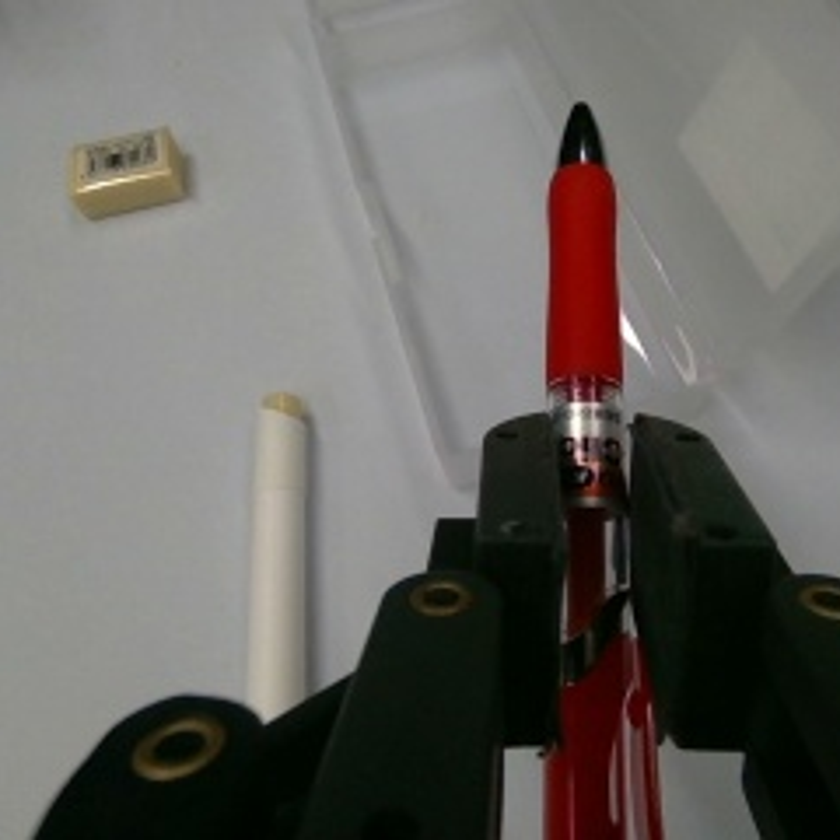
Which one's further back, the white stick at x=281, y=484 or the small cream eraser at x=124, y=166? small cream eraser
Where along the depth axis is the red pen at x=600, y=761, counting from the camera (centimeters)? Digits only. 8.1
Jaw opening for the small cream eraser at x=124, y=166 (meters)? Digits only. 0.024
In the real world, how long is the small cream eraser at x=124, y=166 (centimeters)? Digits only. 3.4
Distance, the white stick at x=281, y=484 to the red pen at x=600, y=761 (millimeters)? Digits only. 129
